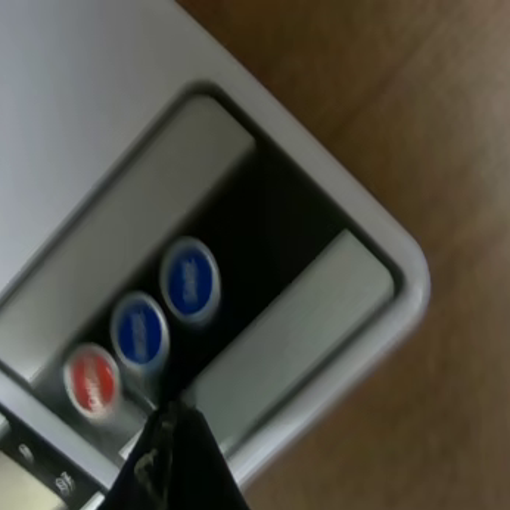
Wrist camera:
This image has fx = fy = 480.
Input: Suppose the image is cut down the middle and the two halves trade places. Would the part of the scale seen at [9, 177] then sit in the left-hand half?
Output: no
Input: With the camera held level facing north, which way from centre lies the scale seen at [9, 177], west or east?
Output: west
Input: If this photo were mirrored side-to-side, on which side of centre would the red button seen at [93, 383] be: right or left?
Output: right
